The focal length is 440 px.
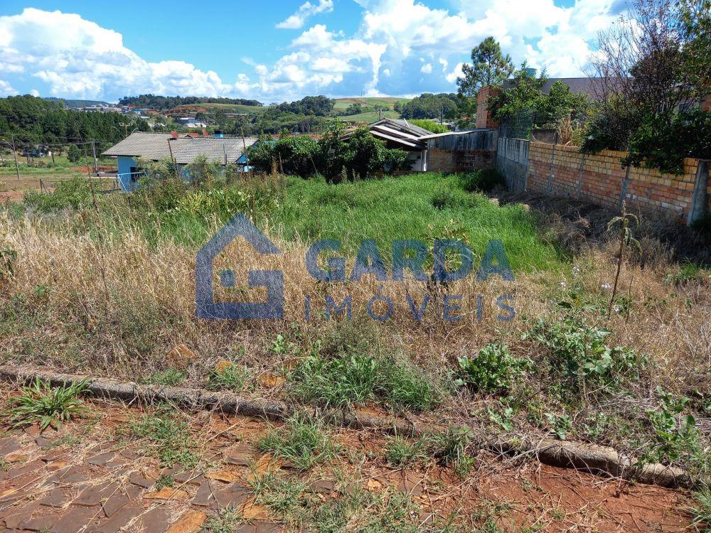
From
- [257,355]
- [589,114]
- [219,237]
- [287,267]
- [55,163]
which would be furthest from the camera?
[55,163]

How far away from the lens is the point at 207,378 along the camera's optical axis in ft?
10.2

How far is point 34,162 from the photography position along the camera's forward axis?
53.2 meters

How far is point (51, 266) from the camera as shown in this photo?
4.56 meters

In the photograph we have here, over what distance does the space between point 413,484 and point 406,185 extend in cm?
989

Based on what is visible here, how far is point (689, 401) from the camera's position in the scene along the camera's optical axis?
2.64 metres

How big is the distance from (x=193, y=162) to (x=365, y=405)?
10385mm

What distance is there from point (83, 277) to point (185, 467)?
277 centimetres

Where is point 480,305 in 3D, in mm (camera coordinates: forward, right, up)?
(3631, 1033, -321)

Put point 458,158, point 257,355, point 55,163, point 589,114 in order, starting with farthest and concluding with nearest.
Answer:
point 55,163 → point 458,158 → point 589,114 → point 257,355

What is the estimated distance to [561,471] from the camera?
241cm

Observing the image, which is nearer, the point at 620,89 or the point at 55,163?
the point at 620,89

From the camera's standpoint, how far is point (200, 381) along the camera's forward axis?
3145mm

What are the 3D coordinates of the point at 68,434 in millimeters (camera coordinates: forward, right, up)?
(2781, -1819, -1066)

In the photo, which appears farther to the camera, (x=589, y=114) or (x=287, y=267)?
(x=589, y=114)

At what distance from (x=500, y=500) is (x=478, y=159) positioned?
14170 mm

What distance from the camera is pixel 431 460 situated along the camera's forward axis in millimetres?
2457

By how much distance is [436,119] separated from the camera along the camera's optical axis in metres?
52.4

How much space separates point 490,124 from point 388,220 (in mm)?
10924

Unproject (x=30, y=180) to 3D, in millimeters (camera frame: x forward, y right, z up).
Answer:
(33906, -25146, 6678)

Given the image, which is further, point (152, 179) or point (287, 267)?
point (152, 179)

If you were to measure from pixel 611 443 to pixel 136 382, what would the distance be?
3.11 meters

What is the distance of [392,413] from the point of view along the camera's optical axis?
9.02ft
